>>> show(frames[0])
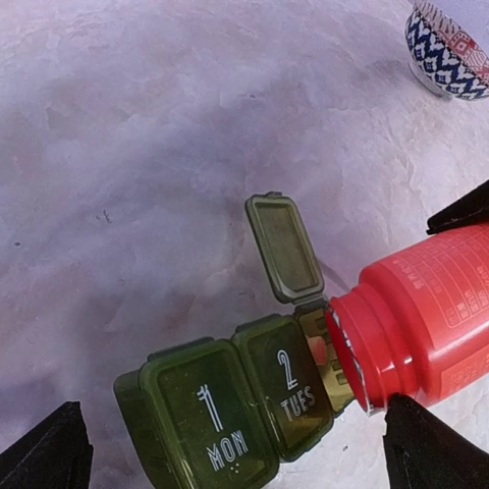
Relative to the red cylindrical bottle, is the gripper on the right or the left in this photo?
Left

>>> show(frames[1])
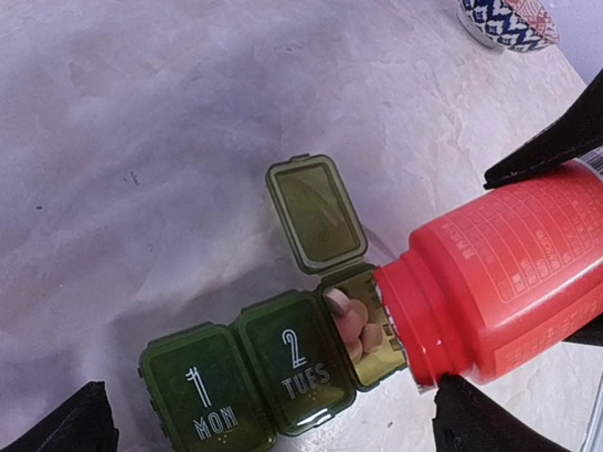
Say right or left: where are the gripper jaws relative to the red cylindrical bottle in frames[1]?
Left

